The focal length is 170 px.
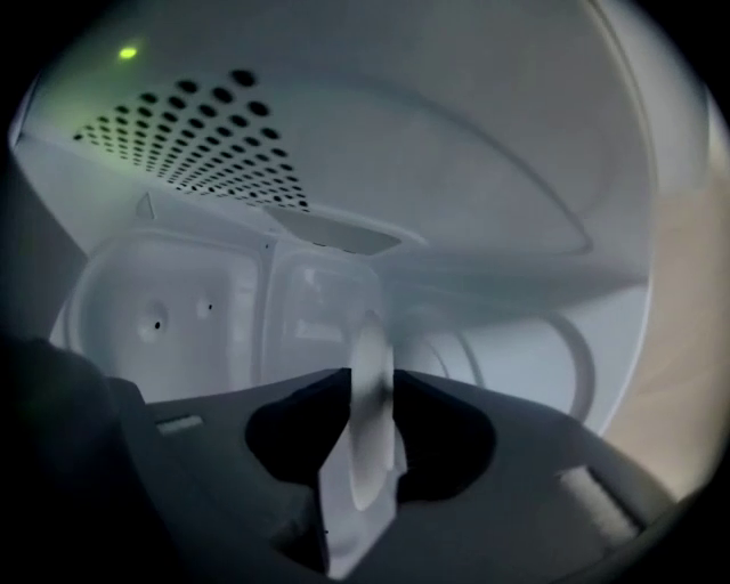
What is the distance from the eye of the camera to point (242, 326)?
185 mm
